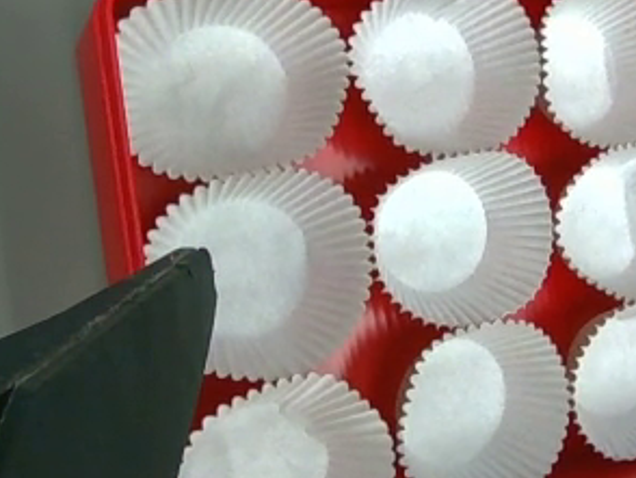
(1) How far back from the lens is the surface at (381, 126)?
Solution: 321 mm
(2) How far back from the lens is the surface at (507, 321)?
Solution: 322 mm
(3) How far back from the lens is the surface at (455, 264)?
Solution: 316 mm
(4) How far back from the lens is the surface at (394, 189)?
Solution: 299 mm
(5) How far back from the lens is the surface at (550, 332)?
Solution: 343 mm
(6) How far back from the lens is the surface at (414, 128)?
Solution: 309 mm
